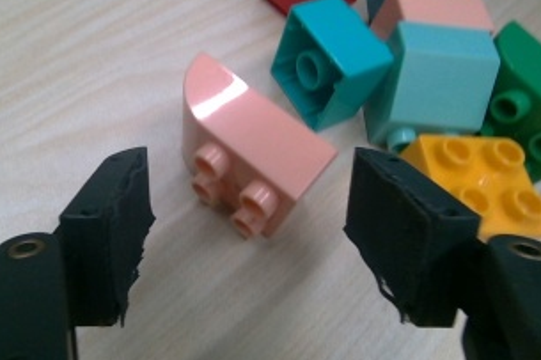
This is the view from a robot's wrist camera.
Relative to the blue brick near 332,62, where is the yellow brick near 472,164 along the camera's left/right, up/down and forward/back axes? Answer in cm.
right: 4.1 / down: 3.1 / back: 0.2
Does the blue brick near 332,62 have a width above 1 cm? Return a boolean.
true
